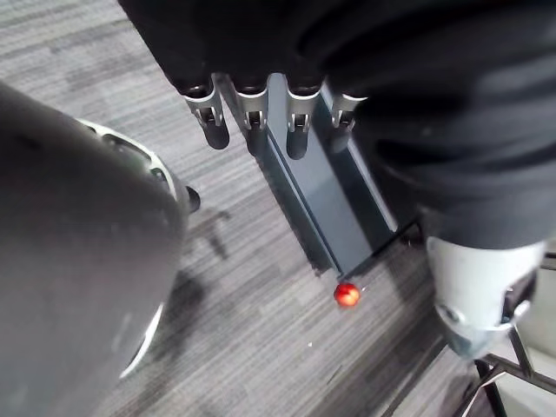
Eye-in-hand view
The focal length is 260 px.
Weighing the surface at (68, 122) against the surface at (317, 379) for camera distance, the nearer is the surface at (68, 122).
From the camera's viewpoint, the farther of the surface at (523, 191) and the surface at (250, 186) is the surface at (250, 186).
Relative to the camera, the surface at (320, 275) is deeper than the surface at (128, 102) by 7 inches.
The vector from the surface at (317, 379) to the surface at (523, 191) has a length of 31 inches.
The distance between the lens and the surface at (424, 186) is 3 inches.
